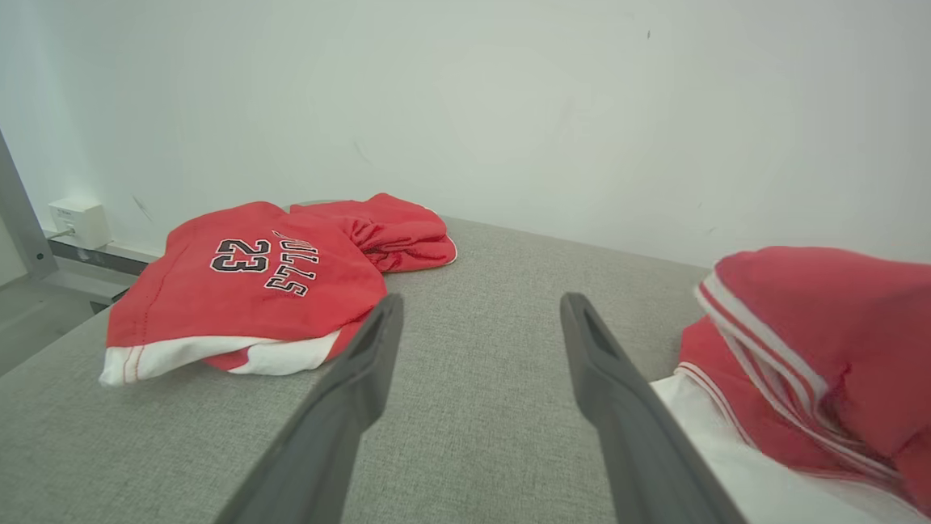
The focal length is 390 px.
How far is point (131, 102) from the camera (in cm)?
64.1
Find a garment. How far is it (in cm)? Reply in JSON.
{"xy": [253, 301], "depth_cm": 23.3}
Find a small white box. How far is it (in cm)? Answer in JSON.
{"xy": [77, 212], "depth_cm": 71.4}
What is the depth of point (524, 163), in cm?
60.0
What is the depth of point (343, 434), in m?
0.073
